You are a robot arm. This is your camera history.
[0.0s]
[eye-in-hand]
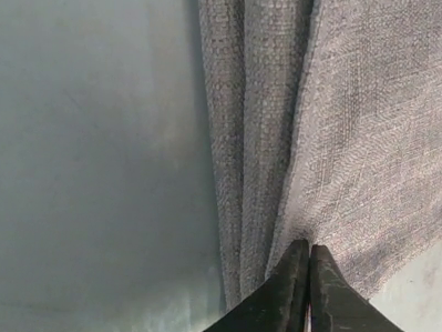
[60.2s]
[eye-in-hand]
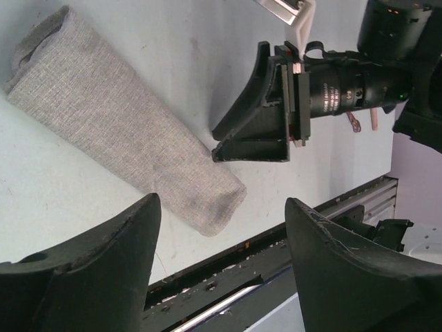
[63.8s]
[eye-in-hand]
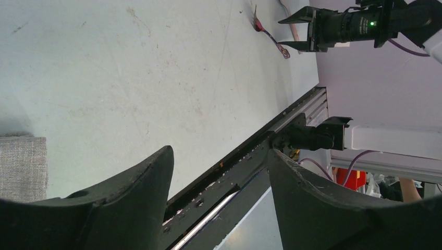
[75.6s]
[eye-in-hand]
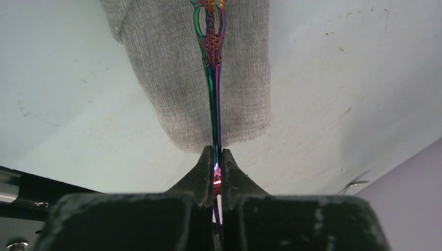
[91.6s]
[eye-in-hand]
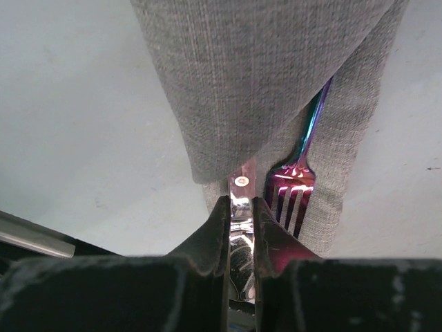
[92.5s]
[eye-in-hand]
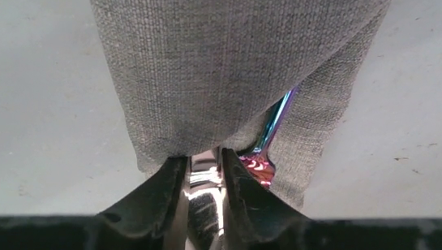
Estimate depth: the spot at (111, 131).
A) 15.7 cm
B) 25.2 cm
A)
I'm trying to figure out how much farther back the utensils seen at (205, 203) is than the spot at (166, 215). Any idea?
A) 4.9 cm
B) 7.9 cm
B)
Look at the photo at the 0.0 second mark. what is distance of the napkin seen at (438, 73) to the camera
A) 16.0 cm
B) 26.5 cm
A)
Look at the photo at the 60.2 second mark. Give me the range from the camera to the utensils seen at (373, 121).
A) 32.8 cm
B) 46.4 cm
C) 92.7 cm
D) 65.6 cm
D)
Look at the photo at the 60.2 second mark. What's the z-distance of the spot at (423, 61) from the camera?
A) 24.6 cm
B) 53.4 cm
A)
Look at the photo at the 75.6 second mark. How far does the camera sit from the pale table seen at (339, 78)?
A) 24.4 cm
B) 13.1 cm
A)
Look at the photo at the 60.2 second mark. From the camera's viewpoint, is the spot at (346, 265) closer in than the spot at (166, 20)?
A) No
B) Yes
B)
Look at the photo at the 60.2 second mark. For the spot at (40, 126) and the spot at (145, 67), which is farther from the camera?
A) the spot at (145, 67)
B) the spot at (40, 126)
A)
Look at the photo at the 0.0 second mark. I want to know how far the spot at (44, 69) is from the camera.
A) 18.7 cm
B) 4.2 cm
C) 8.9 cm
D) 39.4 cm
C)
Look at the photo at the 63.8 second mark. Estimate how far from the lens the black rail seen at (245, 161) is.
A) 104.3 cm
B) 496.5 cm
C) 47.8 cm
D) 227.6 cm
C)
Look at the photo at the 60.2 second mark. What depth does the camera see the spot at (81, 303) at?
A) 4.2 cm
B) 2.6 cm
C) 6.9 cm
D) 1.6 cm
C)
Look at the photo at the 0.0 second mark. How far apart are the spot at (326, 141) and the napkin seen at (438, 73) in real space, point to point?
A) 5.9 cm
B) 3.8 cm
A)
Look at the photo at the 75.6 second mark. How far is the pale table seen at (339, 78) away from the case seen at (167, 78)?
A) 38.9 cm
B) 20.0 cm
B)
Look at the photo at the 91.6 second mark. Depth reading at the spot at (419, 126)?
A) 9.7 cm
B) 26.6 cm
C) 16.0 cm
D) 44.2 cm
C)
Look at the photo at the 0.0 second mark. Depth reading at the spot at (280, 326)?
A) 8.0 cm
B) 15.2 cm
A)
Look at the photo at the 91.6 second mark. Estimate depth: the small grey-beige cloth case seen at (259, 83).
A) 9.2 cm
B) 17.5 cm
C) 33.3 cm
A)
